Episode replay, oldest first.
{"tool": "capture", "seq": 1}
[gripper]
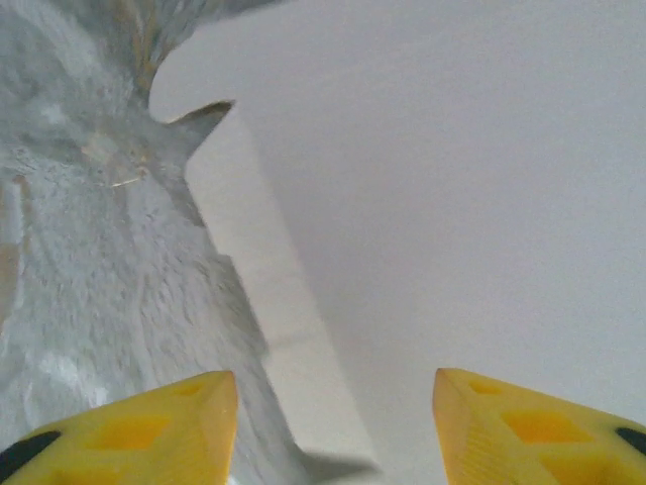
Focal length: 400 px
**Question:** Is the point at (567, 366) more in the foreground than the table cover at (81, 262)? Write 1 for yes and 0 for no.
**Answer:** 0

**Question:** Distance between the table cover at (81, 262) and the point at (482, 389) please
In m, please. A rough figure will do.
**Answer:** 0.13

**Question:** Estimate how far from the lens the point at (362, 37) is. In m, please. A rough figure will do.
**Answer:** 0.14

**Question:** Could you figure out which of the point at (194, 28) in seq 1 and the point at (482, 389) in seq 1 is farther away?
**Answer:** point at (194, 28) in seq 1

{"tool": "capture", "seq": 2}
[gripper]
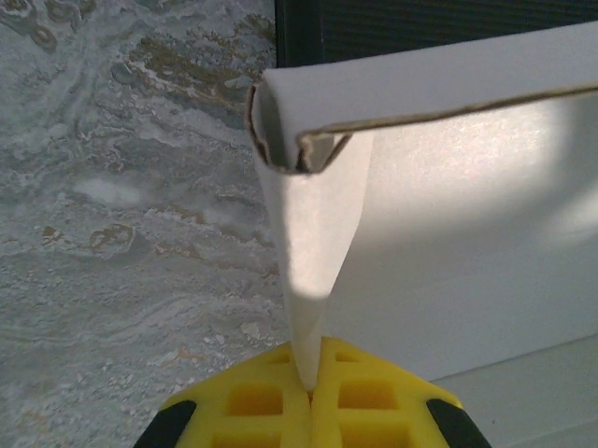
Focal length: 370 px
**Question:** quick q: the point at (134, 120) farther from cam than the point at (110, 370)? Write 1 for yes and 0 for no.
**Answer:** 1

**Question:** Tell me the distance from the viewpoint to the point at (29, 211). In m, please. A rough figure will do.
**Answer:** 0.18

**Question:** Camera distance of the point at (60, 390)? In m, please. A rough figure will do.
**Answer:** 0.17

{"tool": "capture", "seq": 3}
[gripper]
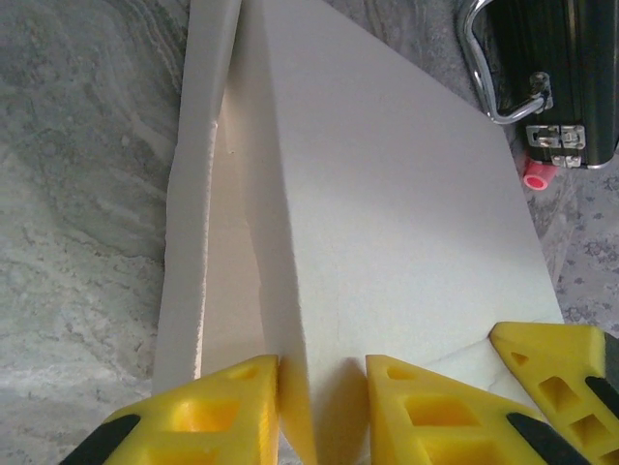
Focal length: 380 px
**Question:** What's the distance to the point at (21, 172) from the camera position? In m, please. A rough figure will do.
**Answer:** 0.10

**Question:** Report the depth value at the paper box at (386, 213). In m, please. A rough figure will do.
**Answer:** 0.12

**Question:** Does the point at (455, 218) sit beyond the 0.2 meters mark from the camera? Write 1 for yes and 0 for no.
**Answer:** 0

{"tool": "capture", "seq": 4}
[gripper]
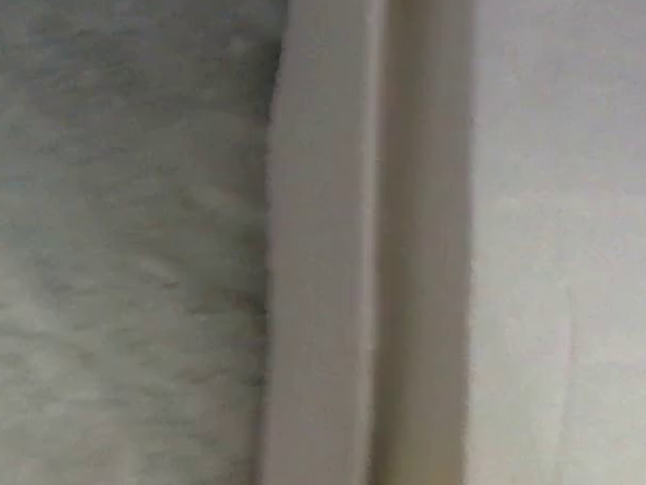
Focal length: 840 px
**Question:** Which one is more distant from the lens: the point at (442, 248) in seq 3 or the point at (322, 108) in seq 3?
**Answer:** point at (442, 248) in seq 3

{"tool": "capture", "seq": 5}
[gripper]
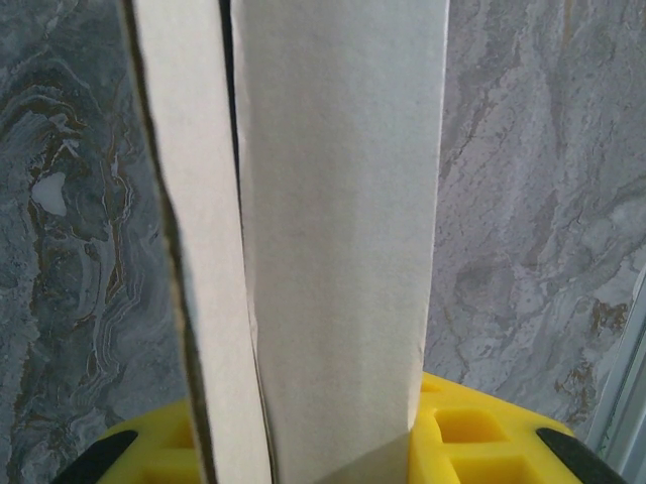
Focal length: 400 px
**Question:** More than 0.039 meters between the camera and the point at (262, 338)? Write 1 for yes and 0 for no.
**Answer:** 1

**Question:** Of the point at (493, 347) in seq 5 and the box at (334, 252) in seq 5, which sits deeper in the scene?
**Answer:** point at (493, 347) in seq 5

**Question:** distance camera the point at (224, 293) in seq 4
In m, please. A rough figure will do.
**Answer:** 0.12

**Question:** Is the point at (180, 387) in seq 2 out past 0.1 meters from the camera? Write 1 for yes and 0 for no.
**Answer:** 1

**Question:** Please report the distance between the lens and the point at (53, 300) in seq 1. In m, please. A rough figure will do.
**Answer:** 0.13

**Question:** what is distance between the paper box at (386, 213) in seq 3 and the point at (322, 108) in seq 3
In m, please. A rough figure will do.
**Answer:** 0.04

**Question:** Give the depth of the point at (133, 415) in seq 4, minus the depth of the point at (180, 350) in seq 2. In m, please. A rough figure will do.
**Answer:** -0.07

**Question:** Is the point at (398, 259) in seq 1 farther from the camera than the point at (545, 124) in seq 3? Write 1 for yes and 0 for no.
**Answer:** 0

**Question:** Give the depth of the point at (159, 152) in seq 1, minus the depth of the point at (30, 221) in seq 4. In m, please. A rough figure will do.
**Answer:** 0.03

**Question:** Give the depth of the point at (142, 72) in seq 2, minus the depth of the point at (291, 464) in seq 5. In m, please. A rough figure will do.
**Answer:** 0.14

